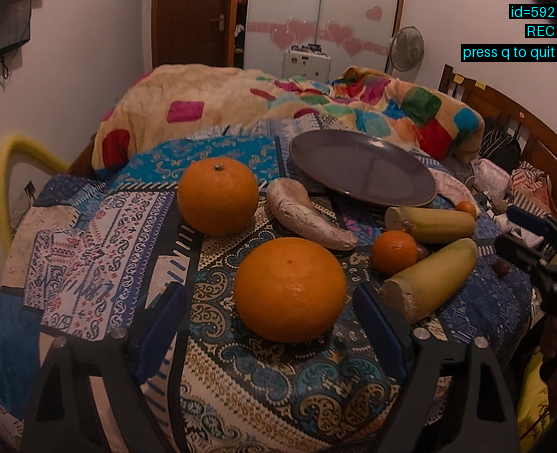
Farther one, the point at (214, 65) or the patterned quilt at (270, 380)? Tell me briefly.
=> The point at (214, 65) lies farther out.
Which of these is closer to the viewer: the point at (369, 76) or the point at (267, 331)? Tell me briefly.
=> The point at (267, 331) is in front.
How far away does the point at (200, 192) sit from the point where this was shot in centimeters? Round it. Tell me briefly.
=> I'd say 16 cm.
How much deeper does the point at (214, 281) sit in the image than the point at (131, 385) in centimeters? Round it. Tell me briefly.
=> Estimated 11 cm.
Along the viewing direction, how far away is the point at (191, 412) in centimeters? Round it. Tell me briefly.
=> That's 9 cm.
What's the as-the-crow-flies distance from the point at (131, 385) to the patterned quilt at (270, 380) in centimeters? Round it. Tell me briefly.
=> Straight line: 8 cm.
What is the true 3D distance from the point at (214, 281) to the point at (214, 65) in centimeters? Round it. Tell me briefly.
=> roughly 267 cm
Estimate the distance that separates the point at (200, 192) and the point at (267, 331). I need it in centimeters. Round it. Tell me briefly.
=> ~10 cm
